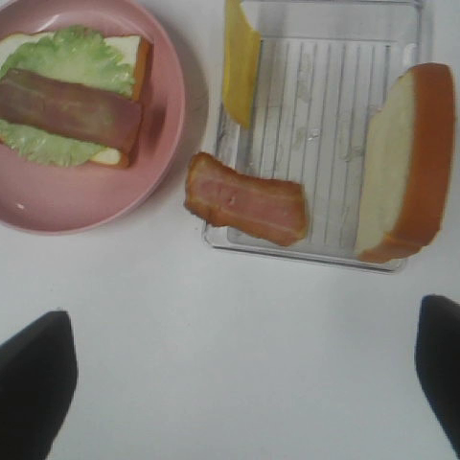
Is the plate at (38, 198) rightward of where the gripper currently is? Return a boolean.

False

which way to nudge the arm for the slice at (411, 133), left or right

The answer is right.

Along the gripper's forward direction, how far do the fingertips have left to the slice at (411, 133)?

The slice at (411, 133) is 120mm ahead.

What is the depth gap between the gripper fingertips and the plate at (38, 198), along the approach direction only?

About 277mm.

